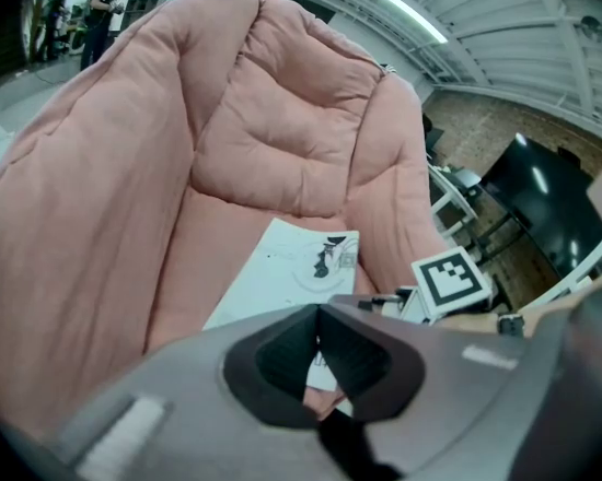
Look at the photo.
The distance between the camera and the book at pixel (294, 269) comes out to 29cm.
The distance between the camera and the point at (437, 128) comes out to 171cm.
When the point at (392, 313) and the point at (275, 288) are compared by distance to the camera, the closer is the point at (392, 313).
